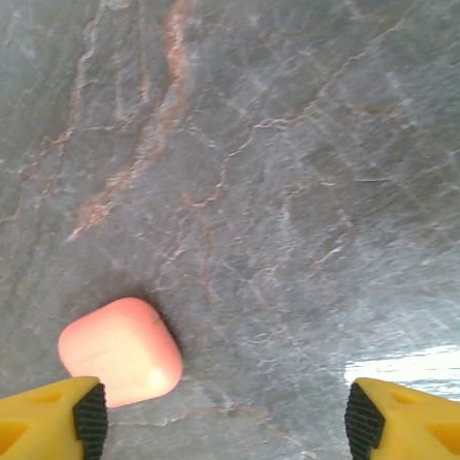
fingertips to the case @ column 120, row 350, forward component along the tool axis only? Roughly is fine.
6 cm
quick check: the case @ column 120, row 350 left or right of the tool tip
left
